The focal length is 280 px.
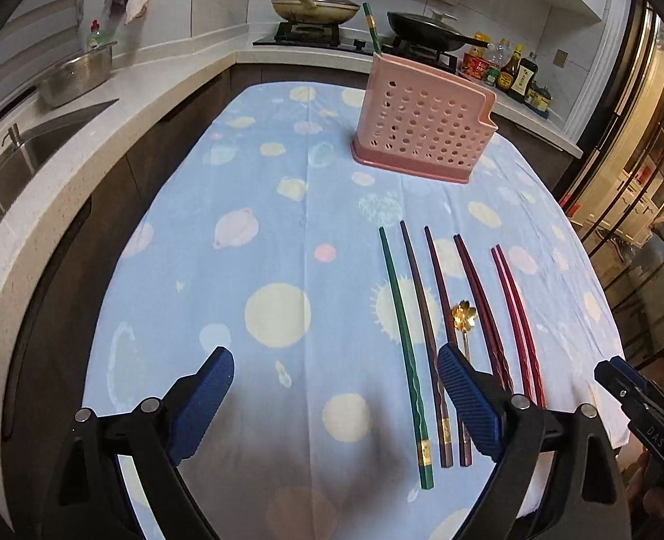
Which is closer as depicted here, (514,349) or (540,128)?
(514,349)

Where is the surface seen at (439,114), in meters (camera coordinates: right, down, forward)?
(0.129, -0.188, 0.274)

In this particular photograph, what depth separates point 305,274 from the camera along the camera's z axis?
22.8 cm

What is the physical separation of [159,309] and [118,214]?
239 mm

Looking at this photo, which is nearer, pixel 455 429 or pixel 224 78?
pixel 455 429

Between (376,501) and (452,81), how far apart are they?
397 millimetres

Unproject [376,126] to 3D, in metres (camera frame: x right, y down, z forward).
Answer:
(0.054, -0.176, 0.301)

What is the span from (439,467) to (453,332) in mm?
113

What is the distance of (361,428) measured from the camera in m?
0.16

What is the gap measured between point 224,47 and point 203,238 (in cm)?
76.0

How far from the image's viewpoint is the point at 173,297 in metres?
0.20

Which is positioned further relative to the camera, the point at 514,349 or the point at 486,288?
the point at 486,288

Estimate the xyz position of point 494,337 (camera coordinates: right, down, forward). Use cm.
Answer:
(15.1, 6.3, 21.8)

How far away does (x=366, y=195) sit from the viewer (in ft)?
0.99

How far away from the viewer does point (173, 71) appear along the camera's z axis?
0.40 metres

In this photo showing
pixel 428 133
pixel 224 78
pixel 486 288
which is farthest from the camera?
pixel 224 78

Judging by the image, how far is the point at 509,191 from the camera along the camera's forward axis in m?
0.39

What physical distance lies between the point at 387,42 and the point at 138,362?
54.79 inches

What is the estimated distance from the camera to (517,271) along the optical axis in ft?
0.91

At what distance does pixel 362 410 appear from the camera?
0.17 metres

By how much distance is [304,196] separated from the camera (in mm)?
284

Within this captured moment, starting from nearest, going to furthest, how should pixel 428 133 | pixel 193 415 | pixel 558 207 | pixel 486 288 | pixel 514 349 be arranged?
pixel 193 415
pixel 514 349
pixel 486 288
pixel 428 133
pixel 558 207

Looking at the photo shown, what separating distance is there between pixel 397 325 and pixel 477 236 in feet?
0.56
